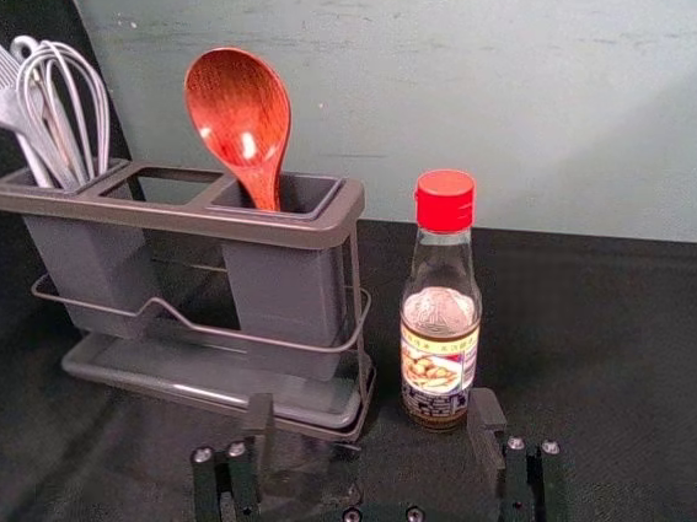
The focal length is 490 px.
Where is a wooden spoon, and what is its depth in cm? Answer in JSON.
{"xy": [237, 111], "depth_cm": 28.2}
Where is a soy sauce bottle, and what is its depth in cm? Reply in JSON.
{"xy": [443, 333], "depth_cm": 27.5}
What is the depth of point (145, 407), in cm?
35.5
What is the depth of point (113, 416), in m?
0.35
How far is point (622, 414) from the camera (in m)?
0.33
